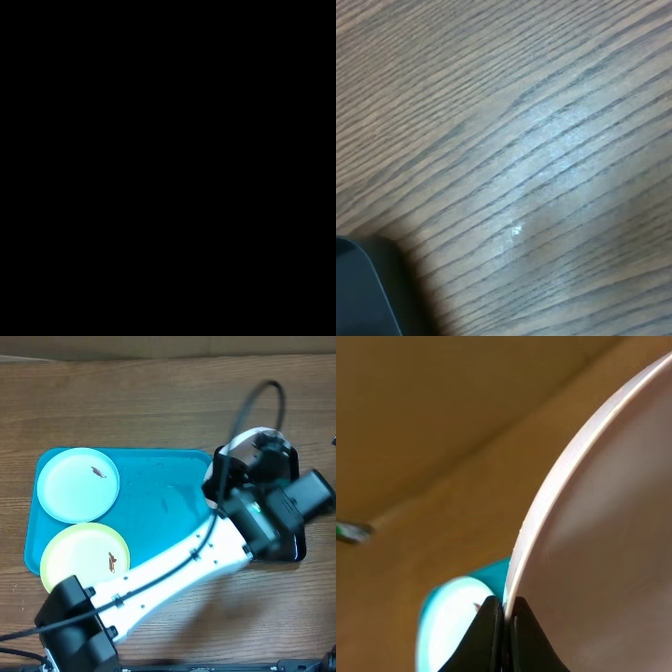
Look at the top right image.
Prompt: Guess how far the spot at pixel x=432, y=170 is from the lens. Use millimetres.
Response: 242 millimetres

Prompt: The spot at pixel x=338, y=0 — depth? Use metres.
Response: 0.257 metres

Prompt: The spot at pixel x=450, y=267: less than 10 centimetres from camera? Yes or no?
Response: no

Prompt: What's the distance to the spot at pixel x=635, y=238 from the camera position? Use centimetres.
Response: 21.3 centimetres

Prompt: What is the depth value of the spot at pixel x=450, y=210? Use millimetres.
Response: 239 millimetres

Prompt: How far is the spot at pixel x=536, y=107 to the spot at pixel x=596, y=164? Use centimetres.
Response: 4.7 centimetres

